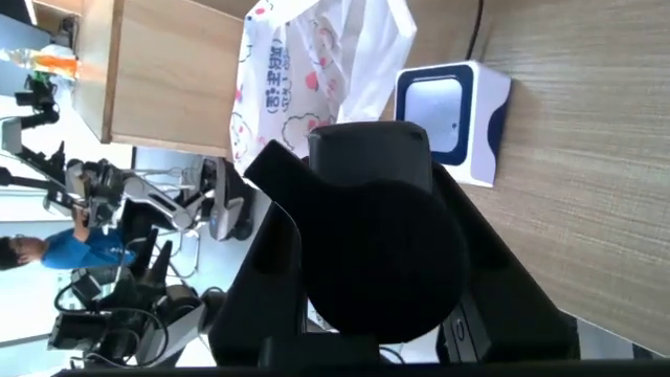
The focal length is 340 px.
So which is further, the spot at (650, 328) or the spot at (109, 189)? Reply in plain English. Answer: It's the spot at (109, 189).
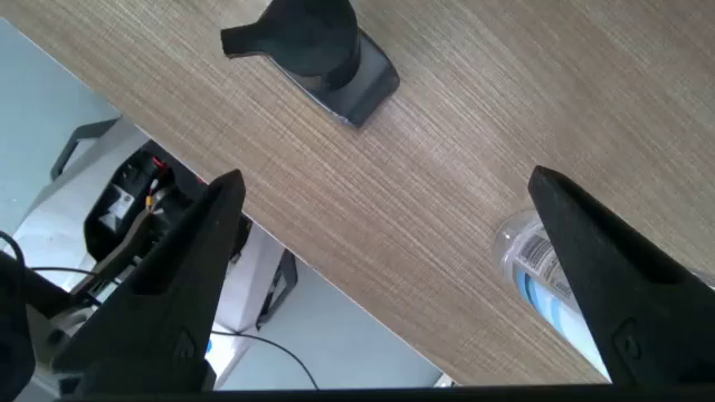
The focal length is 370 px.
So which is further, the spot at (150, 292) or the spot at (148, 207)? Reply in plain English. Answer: It's the spot at (148, 207).
